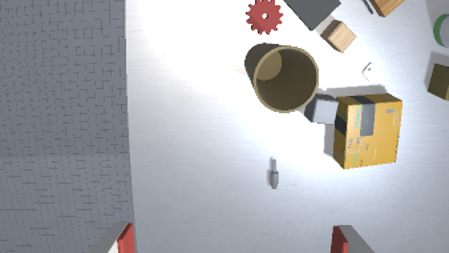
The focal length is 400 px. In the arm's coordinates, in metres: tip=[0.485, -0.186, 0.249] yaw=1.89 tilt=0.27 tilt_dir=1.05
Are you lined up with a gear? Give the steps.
Gear: at (261, 11)
Spot straight below the gripper: (183, 69)
Error right in the image ≈ 0.087 m
Error up in the image ≈ 0.065 m
Image right, in the arm's axes = (cos(yaw), sin(yaw)) = (cos(1.89), sin(1.89)) = (-0.314, 0.949)
Image up, in the arm's axes = (-sin(yaw), cos(yaw)) = (-0.949, -0.314)
Move = error right · image right + error up · image up = 0.087 · (-0.314, 0.949) + 0.065 · (-0.949, -0.314) = (-0.089, 0.062) m
Target = tip + move = (0.485, -0.186) + (-0.089, 0.062) = (0.396, -0.124) m
Length of the move = √((-0.089)² + 0.062²) = 0.108 m
Lined up (within 0.02 m)? 0.108 ≥ 0.02, so no
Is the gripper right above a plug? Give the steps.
Plug: at (274, 176)
Spot straight below the gripper: (183, 69)
Error right in the image ≈ 0.110 m
Error up in the image ≈ -0.138 m
Image right, in the arm's axes = (cos(yaw), sin(yaw)) = (cos(1.89), sin(1.89)) = (-0.314, 0.949)
Image up, in the arm's axes = (-sin(yaw), cos(yaw)) = (-0.949, -0.314)
Move = error right · image right + error up · image up = 0.110 · (-0.314, 0.949) + (-0.138) · (-0.949, -0.314) = (0.096, 0.148) m
Target = tip + move = (0.485, -0.186) + (0.096, 0.148) = (0.581, -0.038) m
Length of the move = √(0.096² + 0.148²) = 0.176 m
Lined up (within 0.02 m)? 0.176 ≥ 0.02, so no
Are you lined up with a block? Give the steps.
Block: at (322, 109)
Spot straight below the gripper: (183, 69)
Error right in the image ≈ 0.158 m
Error up in the image ≈ -0.045 m
Image right, in the arm's axes = (cos(yaw), sin(yaw)) = (cos(1.89), sin(1.89)) = (-0.314, 0.949)
Image up, in the arm's axes = (-sin(yaw), cos(yaw)) = (-0.949, -0.314)
Move = error right · image right + error up · image up = 0.158 · (-0.314, 0.949) + (-0.045) · (-0.949, -0.314) = (-0.007, 0.164) m
Target = tip + move = (0.485, -0.186) + (-0.007, 0.164) = (0.478, -0.022) m
Length of the move = √((-0.007)² + 0.164²) = 0.164 m
Lined up (within 0.02 m)? 0.164 ≥ 0.02, so no
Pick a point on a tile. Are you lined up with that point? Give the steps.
Tile: at (312, 0)
Spot straight below the gripper: (183, 69)
Error right in the image ≈ 0.147 m
Error up in the image ≈ 0.080 m
Image right, in the arm's axes = (cos(yaw), sin(yaw)) = (cos(1.89), sin(1.89)) = (-0.314, 0.949)
Image up, in the arm's axes = (-sin(yaw), cos(yaw)) = (-0.949, -0.314)
Move = error right · image right + error up · image up = 0.147 · (-0.314, 0.949) + 0.080 · (-0.949, -0.314) = (-0.122, 0.114) m
Target = tip + move = (0.485, -0.186) + (-0.122, 0.114) = (0.363, -0.072) m
Length of the move = √((-0.122)² + 0.114²) = 0.167 m
Lined up (within 0.02 m)? 0.167 ≥ 0.02, so no
